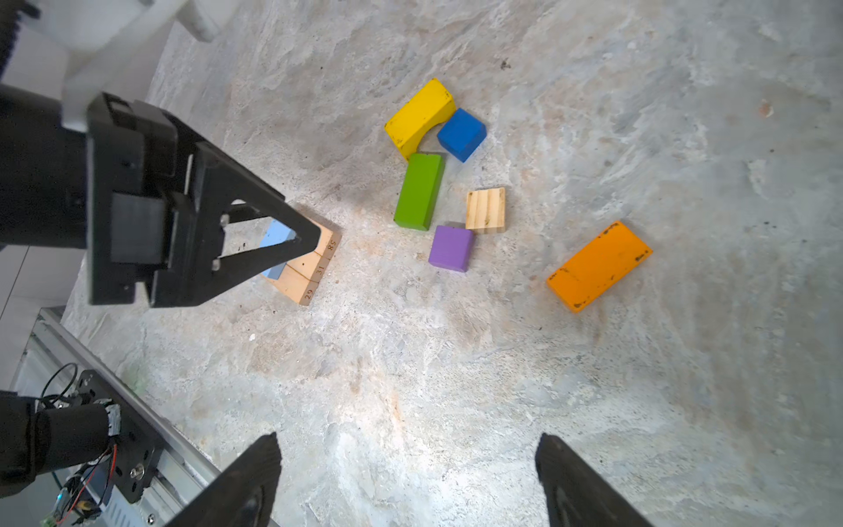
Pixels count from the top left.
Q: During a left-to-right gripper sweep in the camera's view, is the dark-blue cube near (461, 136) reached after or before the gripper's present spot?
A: After.
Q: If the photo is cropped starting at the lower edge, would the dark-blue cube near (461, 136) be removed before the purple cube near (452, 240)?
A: No.
